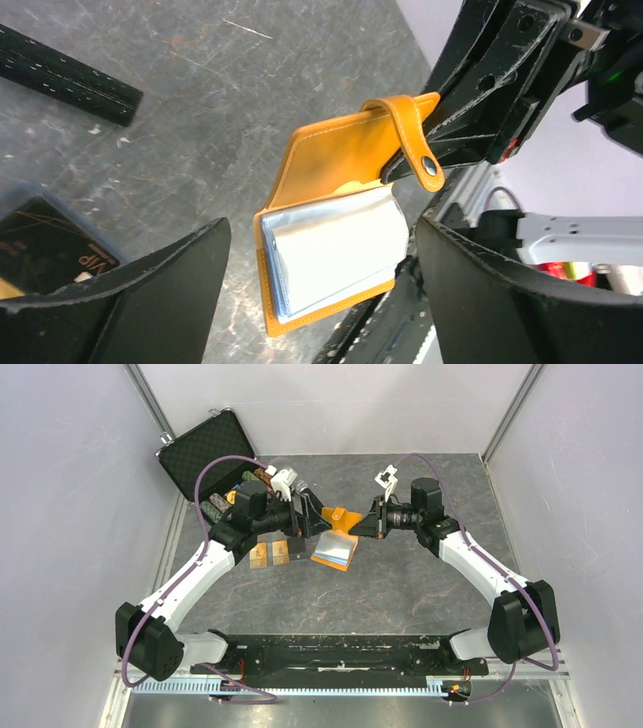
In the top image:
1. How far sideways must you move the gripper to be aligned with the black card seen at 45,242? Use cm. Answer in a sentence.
The side-to-side move that centers the gripper on the black card seen at 45,242 is 22.1 cm left.
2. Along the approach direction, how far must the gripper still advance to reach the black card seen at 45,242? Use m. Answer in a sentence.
Depth-wise, along the approach, the black card seen at 45,242 lies in front of the fingers by 0.048 m.
